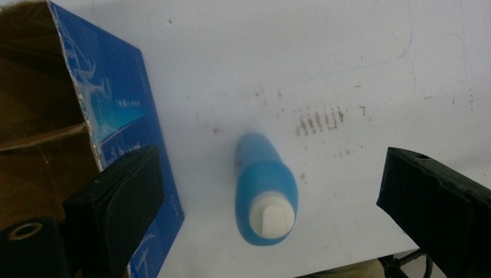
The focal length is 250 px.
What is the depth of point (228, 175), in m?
0.37
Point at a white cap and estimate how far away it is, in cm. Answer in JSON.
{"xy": [271, 213], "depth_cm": 17.1}
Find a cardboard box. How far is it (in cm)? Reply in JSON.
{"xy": [50, 50], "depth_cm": 27.0}
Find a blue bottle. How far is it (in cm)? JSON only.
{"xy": [266, 196], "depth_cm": 18.1}
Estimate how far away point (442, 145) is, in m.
0.38
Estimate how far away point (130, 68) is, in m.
0.28
